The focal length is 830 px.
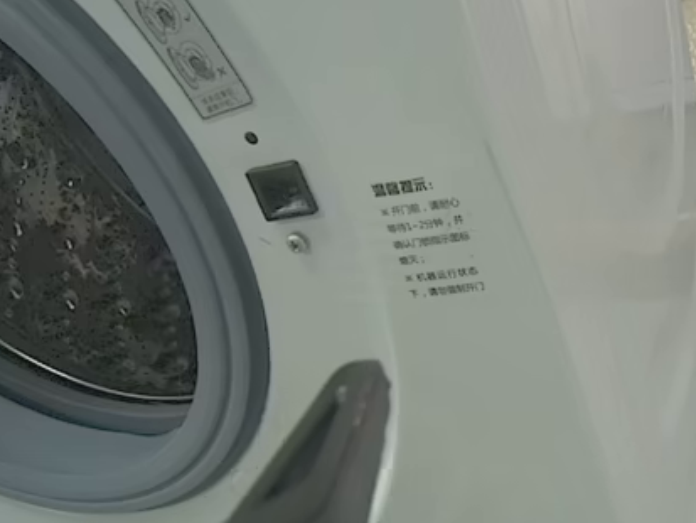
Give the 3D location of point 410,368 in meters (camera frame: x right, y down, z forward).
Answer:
(0.023, 0.039, 0.307)

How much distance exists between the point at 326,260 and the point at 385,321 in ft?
0.11

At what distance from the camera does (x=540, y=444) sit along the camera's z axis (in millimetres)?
300

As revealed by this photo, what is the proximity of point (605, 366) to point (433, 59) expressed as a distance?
0.14 metres

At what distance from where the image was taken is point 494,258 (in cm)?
26.6

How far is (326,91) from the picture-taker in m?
0.26

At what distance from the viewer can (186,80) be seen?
11.93 inches

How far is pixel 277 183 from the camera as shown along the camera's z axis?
12.15 inches

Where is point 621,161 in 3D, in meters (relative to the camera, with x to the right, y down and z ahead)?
(0.121, -0.045, 0.360)

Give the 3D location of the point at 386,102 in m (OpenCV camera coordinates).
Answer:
(0.012, -0.047, 0.253)

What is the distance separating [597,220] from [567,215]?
0.134 ft

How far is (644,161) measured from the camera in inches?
15.94

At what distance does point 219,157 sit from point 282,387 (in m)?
0.11

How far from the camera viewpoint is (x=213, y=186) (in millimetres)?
326

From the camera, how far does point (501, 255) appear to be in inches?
10.39

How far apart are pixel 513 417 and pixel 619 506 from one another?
5.7cm

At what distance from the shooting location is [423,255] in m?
0.28
